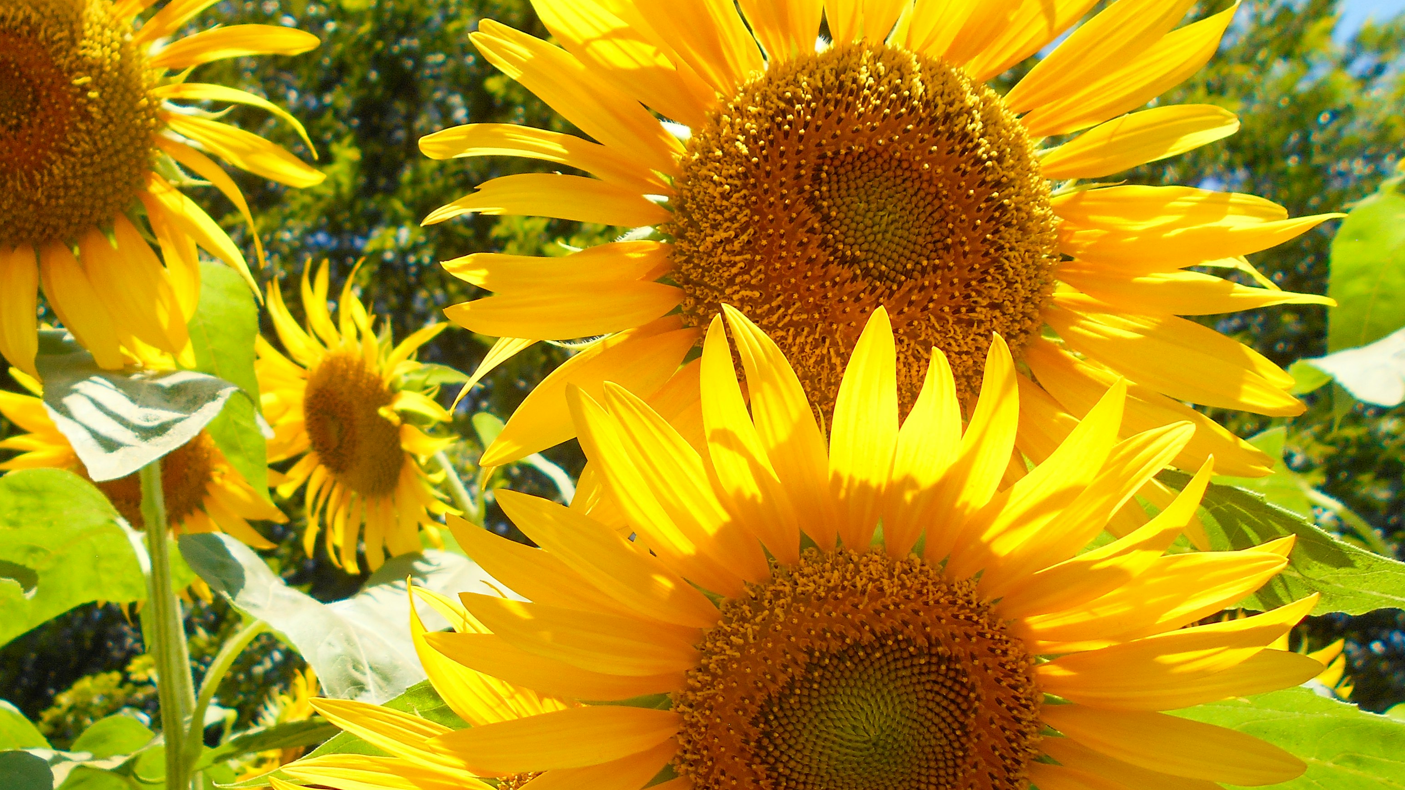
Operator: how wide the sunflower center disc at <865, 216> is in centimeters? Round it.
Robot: 12 cm.
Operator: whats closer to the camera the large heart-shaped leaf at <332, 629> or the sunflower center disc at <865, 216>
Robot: The sunflower center disc.
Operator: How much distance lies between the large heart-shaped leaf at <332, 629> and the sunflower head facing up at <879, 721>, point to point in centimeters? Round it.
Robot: 29 cm.
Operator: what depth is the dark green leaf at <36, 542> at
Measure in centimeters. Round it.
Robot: 77 cm.
